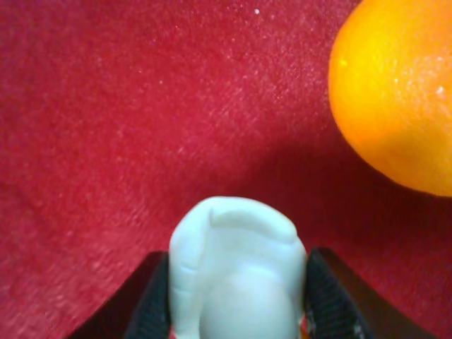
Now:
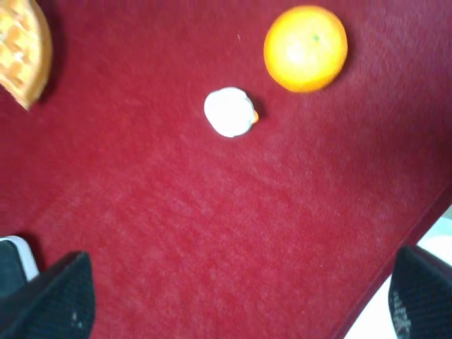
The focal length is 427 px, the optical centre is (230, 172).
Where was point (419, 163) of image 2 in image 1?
out of view
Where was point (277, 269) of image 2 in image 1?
out of view
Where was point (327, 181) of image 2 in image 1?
out of view
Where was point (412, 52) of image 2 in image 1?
out of view
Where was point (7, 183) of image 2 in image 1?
out of view
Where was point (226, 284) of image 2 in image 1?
out of view
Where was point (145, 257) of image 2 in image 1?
out of view
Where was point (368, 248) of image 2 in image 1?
out of view
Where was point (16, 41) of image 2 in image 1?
out of view
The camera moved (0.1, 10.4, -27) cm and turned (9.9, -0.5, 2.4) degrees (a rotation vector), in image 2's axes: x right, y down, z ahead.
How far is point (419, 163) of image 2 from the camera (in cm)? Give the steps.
Match in image 1: out of view, so can't triangulate
Depth by eye ≈ 44.5 cm
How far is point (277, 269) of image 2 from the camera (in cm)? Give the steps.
Match in image 1: out of view, so can't triangulate
Depth by eye ≈ 43.7 cm
